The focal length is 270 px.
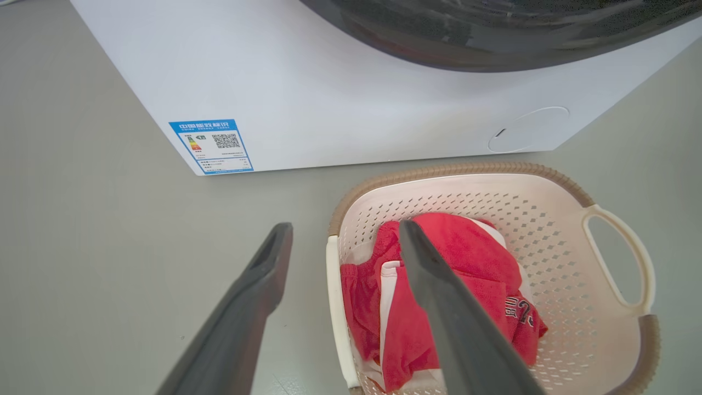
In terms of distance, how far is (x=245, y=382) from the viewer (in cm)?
6.4

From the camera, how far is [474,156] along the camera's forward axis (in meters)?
0.41

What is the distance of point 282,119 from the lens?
0.885 ft

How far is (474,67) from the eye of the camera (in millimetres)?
191

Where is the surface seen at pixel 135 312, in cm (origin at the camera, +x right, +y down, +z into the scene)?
(-24.9, 14.4, 29.6)

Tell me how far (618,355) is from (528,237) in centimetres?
13.3

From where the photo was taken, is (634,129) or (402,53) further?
(634,129)

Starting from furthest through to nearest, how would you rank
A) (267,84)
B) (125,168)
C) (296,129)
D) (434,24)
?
(125,168) → (296,129) → (267,84) → (434,24)

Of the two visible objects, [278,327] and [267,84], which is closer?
[267,84]

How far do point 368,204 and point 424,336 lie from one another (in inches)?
5.31

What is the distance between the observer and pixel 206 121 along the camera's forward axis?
25.9 cm

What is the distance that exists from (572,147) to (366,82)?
467 mm

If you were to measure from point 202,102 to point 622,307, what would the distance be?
42.6cm

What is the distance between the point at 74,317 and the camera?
0.29 meters

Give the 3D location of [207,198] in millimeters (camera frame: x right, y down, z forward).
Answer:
(-194, 13, 359)

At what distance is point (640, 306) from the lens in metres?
0.21

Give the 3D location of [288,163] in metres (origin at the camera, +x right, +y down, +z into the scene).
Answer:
(-0.080, -0.034, 0.349)

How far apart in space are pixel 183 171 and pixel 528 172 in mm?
434

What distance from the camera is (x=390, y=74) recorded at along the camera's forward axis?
0.760 ft

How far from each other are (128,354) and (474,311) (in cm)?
38.4

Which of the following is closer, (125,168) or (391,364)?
(391,364)

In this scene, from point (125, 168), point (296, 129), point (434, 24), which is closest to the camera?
point (434, 24)

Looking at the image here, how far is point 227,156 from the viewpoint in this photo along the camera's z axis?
1.035 ft
